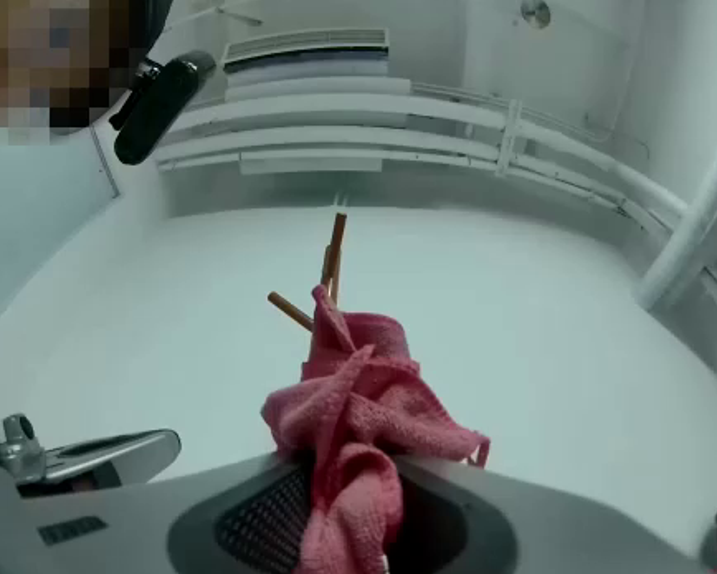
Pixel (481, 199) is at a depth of 119.4 centimeters.
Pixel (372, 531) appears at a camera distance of 5.9 centimeters.
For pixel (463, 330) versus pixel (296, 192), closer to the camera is pixel (463, 330).
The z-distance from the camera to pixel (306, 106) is 96.9 centimeters.
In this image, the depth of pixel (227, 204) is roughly 120.5 centimeters.
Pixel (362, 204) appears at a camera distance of 115.7 centimeters.
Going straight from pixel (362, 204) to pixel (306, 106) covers 49.0 centimeters.
